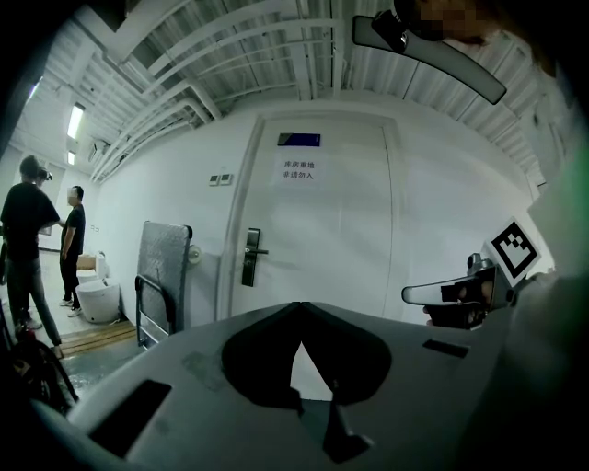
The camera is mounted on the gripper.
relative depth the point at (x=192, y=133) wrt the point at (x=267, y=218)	0.308m
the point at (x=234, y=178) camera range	0.881m
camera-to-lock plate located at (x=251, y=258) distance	0.748m
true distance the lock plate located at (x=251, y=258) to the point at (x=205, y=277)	0.394m
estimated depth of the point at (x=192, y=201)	0.921m
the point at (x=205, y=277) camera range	0.809m
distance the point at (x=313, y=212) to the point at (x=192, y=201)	0.927m
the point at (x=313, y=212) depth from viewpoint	0.753m
